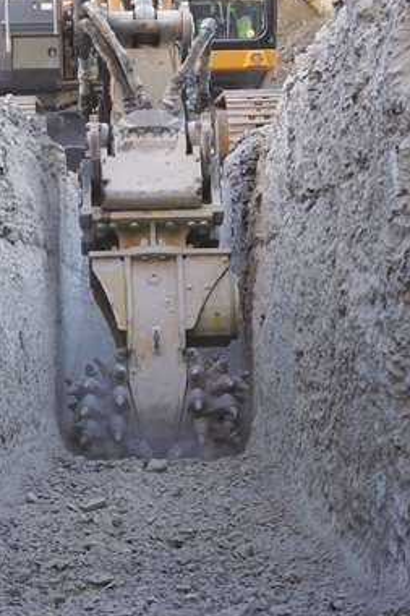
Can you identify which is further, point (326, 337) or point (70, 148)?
point (70, 148)

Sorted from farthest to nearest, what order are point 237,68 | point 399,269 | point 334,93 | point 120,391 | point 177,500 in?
point 237,68 > point 120,391 > point 177,500 > point 334,93 > point 399,269

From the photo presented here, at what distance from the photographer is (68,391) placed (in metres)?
8.33

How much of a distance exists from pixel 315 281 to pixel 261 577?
5.02 feet

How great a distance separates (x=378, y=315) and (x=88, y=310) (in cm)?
614

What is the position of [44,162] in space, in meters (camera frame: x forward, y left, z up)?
(8.64, 1.19, 1.08)

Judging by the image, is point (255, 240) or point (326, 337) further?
point (255, 240)

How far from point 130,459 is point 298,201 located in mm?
2199

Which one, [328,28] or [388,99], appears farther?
[328,28]

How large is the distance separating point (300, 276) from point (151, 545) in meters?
1.64

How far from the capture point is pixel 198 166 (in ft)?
27.0

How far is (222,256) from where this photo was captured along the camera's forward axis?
8.01 m

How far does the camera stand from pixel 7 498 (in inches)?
220

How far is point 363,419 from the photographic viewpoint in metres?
4.56

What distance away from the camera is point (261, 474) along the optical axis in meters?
6.88

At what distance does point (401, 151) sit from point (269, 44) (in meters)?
9.00

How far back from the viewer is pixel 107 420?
7.98 m

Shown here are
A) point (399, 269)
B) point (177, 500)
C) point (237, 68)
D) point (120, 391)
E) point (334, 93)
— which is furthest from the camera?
point (237, 68)

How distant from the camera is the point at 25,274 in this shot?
7.15 m

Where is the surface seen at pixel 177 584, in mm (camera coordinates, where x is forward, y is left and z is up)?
(4705, 112, -1124)

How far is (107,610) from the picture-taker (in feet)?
14.1

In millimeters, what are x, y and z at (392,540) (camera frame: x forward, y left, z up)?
(4044, -657, -813)

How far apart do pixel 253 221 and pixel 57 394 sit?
6.23 feet
